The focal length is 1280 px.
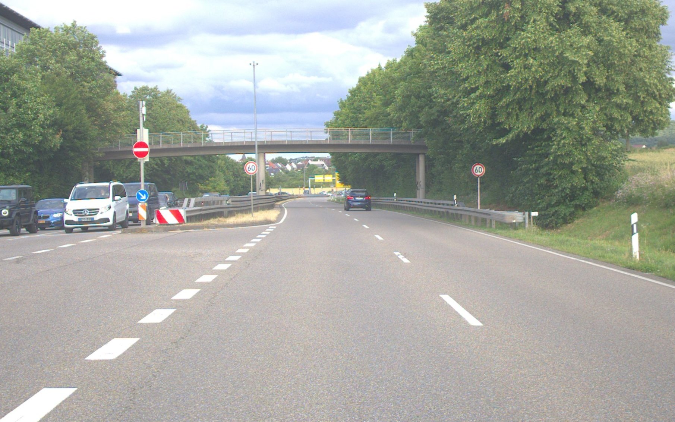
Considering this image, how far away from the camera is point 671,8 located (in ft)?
165

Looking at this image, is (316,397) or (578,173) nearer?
(316,397)

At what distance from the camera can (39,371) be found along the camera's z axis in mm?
10638

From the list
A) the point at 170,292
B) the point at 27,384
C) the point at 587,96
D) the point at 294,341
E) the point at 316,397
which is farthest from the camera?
the point at 587,96

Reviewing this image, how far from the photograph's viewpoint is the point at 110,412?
342 inches

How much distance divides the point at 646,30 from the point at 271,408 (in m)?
43.5

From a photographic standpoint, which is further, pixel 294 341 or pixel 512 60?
pixel 512 60

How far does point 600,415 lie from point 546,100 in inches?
1585

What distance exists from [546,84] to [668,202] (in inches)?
340

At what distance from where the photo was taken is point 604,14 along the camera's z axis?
4932cm

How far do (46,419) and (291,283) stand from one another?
11.7m

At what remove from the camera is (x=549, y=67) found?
1838 inches

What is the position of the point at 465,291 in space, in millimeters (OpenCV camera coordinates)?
(1884, 1180, 18811)

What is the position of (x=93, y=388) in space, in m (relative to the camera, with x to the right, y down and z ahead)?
(-1.86, 1.34, 9.72)

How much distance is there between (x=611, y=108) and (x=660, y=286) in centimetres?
2938

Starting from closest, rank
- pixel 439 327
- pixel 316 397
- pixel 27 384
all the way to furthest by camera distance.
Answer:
1. pixel 316 397
2. pixel 27 384
3. pixel 439 327

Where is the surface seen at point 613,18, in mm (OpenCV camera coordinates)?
(10764, -7455, 49716)

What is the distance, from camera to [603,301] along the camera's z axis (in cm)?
1726

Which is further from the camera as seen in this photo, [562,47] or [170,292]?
[562,47]

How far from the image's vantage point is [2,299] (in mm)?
17399

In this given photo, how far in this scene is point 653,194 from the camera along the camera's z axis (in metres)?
43.0

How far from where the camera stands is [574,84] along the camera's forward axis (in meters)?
46.8

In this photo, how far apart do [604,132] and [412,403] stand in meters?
39.7
